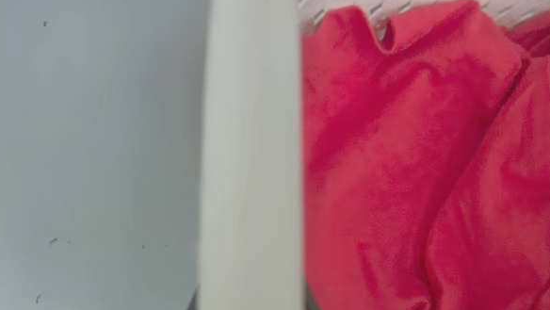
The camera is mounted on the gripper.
Now find how far pixel <59, 65> is from pixel <175, 104>. Use cm. 6.6
For this image, determine the depth of pixel <102, 142>. Use cm. 25.0
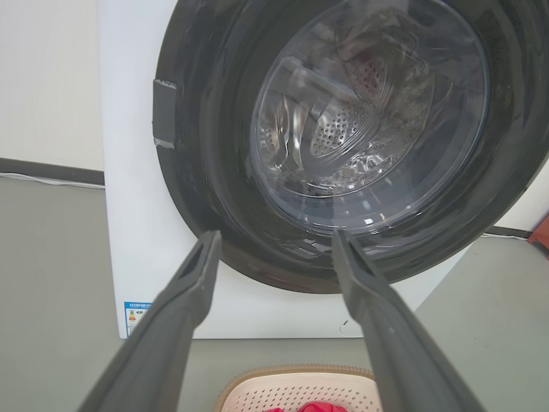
Now find how far pixel <35, 216> is from pixel <221, 329>. Use cm. 61.2
For this image, determine the depth of pixel <35, 216>. Use cm. 72.7
